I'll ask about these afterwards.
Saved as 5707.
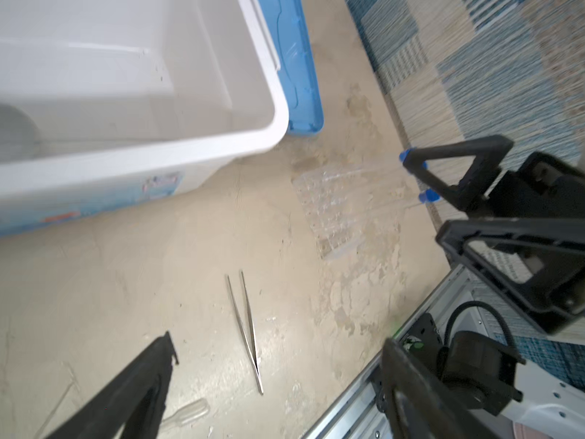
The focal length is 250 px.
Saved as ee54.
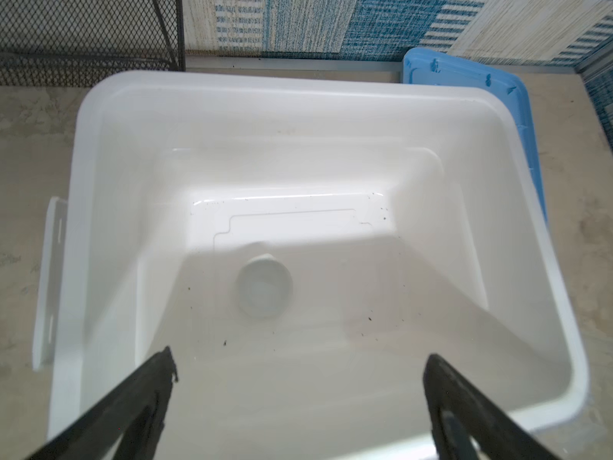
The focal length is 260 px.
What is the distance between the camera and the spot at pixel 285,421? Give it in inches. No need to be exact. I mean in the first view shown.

about 13 inches

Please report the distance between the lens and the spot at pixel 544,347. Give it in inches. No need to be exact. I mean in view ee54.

about 8 inches

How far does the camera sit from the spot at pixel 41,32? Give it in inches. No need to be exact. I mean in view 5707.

about 9 inches

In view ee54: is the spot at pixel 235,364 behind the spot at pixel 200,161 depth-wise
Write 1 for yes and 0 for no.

1

